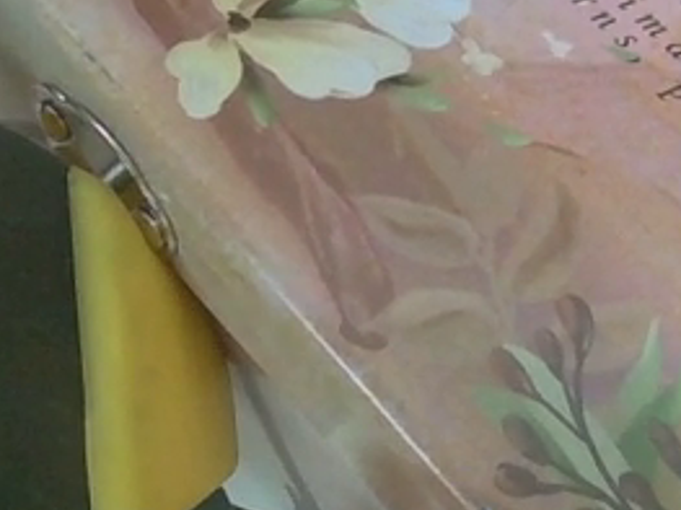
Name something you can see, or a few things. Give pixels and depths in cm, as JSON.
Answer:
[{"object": "pink tin box", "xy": [614, 58], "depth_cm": 10.9}]

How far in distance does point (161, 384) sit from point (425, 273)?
0.026 metres

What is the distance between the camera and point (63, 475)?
0.263 feet

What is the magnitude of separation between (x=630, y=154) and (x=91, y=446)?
0.060 metres

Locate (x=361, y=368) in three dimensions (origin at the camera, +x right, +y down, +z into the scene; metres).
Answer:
(0.002, 0.010, 0.093)

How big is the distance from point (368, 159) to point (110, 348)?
2.9cm

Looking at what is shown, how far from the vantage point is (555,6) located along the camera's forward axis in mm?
110

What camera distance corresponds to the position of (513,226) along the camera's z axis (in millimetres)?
100

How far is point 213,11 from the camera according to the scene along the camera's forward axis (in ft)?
0.328

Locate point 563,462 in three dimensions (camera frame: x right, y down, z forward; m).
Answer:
(0.020, 0.019, 0.094)

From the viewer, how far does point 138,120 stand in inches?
3.74

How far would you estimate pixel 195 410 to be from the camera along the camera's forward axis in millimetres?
100

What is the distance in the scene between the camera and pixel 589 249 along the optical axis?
0.100 meters

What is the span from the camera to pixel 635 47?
0.110m

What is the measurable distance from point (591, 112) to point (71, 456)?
6.2 cm
